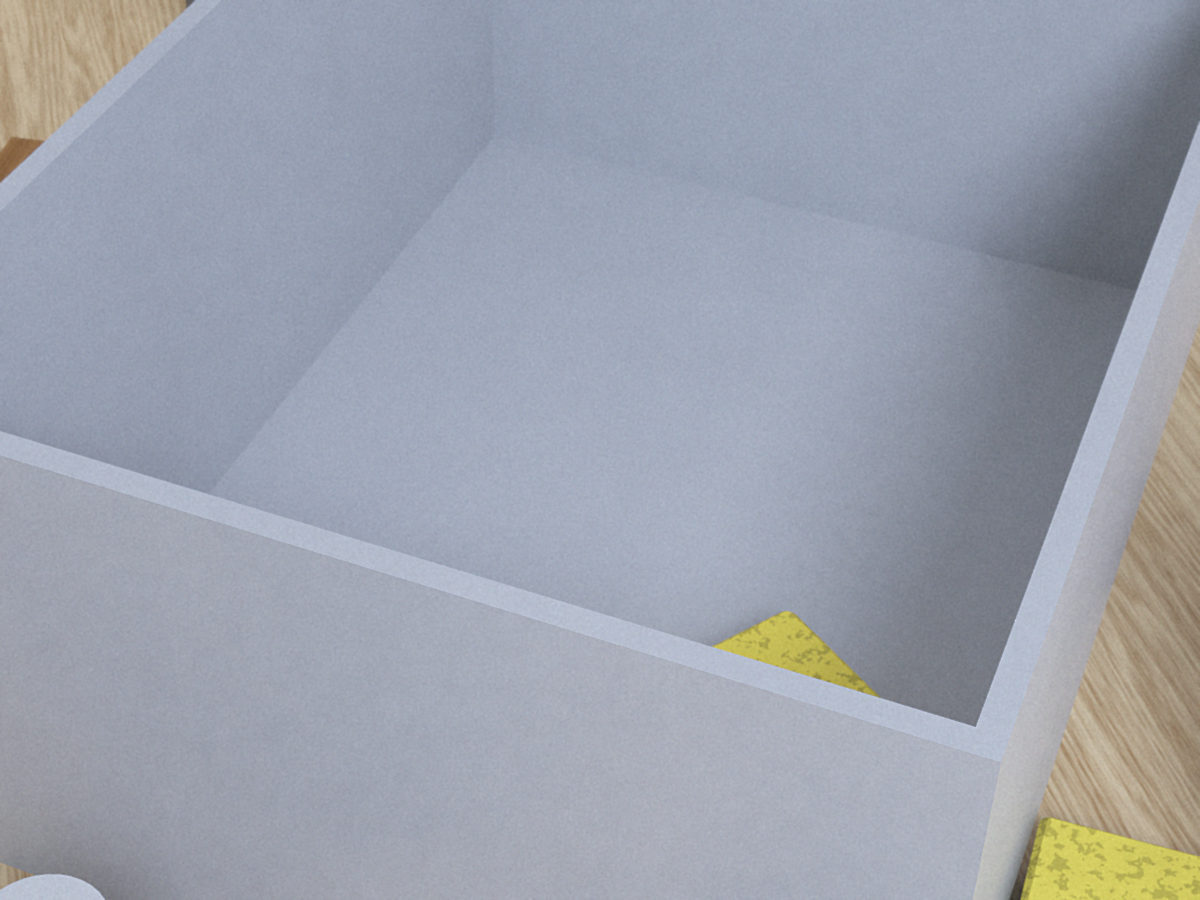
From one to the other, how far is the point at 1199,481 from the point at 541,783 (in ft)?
1.119

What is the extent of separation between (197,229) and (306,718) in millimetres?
215

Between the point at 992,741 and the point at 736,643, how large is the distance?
0.212m

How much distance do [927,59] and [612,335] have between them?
0.505 ft

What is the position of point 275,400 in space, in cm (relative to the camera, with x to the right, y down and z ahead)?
(-11.5, -1.7, 77.6)

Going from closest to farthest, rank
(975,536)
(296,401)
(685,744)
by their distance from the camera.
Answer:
(685,744) < (975,536) < (296,401)

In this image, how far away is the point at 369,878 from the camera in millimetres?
563

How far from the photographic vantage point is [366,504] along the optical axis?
74.3 cm

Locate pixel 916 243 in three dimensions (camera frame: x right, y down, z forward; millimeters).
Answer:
(123, -80, 857)

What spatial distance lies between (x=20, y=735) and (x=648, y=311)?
320mm

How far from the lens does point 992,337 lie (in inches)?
32.03

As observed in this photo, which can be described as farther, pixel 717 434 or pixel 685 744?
pixel 717 434

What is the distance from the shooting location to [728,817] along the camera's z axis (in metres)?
0.491

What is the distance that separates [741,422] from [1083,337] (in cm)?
13.8

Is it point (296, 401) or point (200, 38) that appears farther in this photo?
point (296, 401)

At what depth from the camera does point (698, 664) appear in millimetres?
464

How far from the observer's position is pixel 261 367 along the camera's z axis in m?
0.758

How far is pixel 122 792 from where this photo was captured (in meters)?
0.583

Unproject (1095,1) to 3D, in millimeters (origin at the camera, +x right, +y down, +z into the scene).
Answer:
(173, -157, 767)

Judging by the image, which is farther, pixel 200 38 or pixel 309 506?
pixel 309 506

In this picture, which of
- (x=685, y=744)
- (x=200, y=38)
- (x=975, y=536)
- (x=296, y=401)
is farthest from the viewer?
(x=296, y=401)

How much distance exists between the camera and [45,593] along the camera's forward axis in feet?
1.768

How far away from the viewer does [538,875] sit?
21.00 inches
